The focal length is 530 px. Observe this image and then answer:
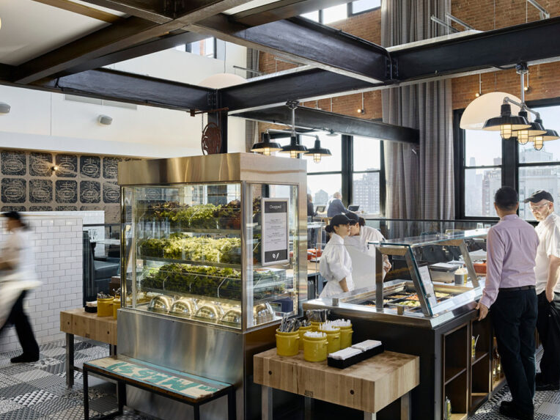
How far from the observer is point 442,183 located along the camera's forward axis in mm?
10915

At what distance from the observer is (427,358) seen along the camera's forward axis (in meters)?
3.27

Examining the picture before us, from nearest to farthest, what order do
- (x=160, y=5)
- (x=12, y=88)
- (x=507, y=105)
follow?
1. (x=160, y=5)
2. (x=507, y=105)
3. (x=12, y=88)

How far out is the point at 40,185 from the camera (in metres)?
10.9

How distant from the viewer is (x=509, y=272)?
3.88 metres

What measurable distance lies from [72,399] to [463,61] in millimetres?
4458

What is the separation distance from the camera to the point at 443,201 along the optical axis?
35.8 ft

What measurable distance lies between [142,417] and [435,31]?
962cm

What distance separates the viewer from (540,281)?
4.70 metres

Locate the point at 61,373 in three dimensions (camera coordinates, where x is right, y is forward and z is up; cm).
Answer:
(-211, 511, -158)

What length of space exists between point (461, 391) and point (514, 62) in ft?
8.90

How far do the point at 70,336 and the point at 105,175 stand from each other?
7.75 metres

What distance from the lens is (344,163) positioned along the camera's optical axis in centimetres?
1313

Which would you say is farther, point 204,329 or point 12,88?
point 12,88

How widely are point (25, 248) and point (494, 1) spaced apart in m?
9.49

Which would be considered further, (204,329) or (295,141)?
(295,141)

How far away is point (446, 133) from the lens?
10.9 metres

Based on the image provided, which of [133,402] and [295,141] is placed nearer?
[133,402]

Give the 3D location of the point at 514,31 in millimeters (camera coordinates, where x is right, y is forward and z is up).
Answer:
(1967, 4461, 1496)

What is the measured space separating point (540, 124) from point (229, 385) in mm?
4205

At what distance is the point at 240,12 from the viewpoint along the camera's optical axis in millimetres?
3874

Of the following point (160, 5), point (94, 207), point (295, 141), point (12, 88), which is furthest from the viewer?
point (94, 207)

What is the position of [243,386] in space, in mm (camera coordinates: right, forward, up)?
(-239, 3486, -1168)
